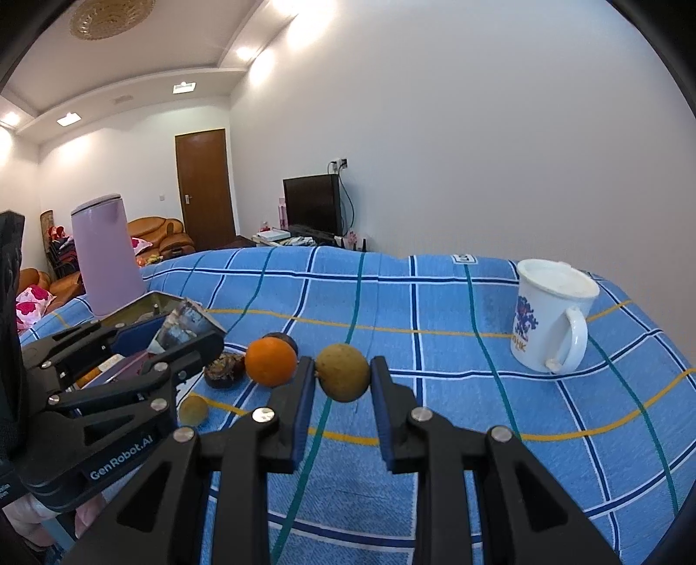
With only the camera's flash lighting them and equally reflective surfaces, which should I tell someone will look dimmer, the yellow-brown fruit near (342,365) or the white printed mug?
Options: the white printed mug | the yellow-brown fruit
the white printed mug

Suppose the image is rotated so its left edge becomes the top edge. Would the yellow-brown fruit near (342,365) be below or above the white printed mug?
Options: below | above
above

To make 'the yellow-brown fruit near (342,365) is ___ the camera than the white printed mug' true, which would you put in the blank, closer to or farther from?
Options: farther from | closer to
closer to

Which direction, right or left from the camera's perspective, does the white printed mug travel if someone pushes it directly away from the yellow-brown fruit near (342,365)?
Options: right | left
right

